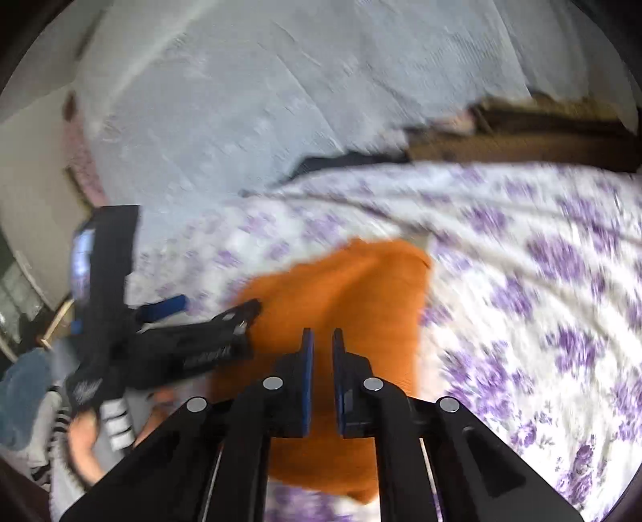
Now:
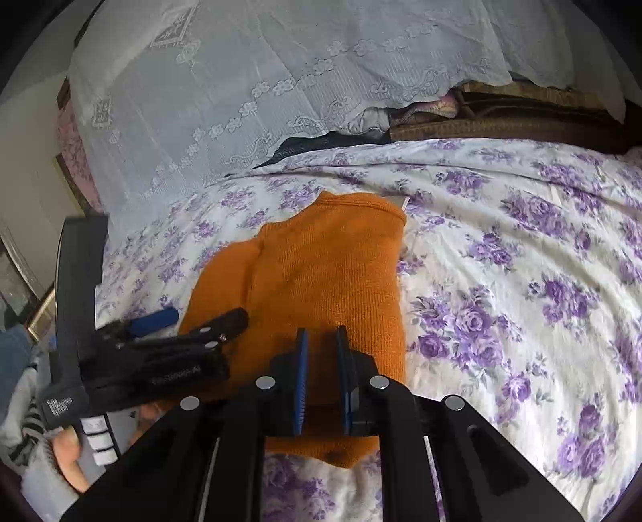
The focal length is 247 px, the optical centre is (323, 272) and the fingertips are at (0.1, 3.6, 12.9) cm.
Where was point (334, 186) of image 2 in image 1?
[358, 218]
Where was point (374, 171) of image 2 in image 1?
[398, 204]
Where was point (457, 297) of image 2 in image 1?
[480, 352]
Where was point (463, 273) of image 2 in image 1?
[487, 325]
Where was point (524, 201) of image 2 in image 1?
[546, 241]
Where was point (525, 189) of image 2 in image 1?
[547, 227]
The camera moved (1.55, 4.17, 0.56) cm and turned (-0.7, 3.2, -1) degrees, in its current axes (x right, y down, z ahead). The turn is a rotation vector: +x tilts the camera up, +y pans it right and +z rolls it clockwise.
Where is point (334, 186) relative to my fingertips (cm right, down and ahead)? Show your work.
In image 1: (358, 218)
Lens distortion: too large to triangulate
Depth ≈ 32.6 cm
Right of the camera ≈ 1.5 cm
Down from the camera ≈ -11.9 cm
From the fingertips = (right, down, depth) − fingertips = (1.5, -11.9, 32.6) − (0.1, 3.6, 12.9) = (1.4, -15.5, 19.7) cm
Is that point where the fingertips would close? no
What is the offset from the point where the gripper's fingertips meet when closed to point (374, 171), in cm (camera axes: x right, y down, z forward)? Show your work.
In image 1: (398, 204)
Lens distortion: too large to triangulate
Depth ≈ 30.0 cm
Right of the camera ≈ 6.7 cm
Down from the camera ≈ -13.2 cm
From the fingertips = (right, down, depth) − fingertips = (6.7, -13.2, 30.0) − (0.1, 3.6, 12.9) = (6.6, -16.8, 17.1) cm
Is that point where the fingertips would close? no
